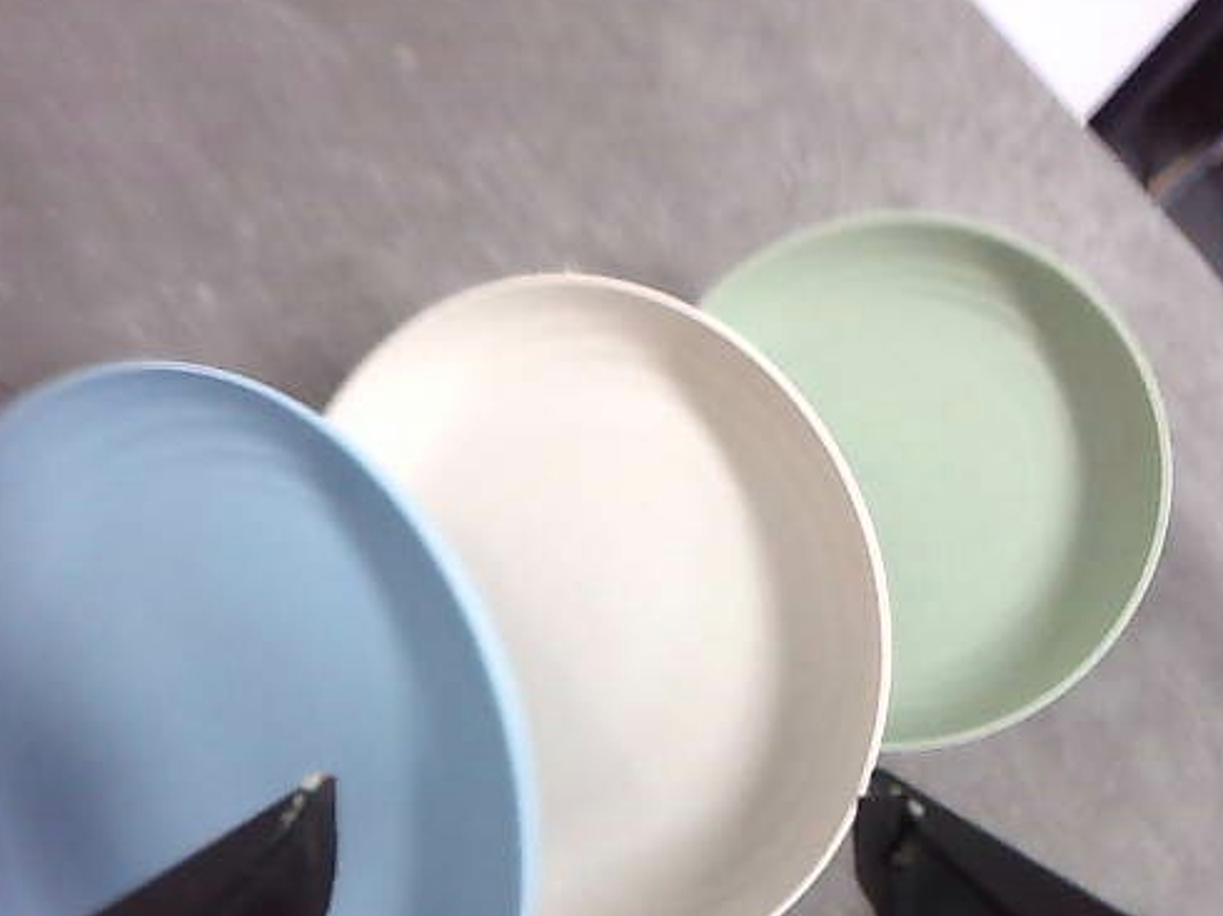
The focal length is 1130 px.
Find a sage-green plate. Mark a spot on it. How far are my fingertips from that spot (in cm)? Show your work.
Where the fingertips would meet: at (599, 812), depth: about 13.3 cm
Sage-green plate: at (984, 393), depth: about 42.8 cm
Forward = object depth - fingertip depth = 42.8 - 13.3 = 29.5 cm
Right of the fingertips: about 14.5 cm
Down from the fingertips: about -9.9 cm
Distance = sqrt(forward^2 + right^2 + down^2) = sqrt(29.5^2 + 14.5^2 + (-9.9)^2) = 34.3 cm
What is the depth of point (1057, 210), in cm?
80.0
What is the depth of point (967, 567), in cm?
42.8
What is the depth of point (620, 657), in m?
0.336
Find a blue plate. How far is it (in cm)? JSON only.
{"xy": [168, 607], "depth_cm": 27.9}
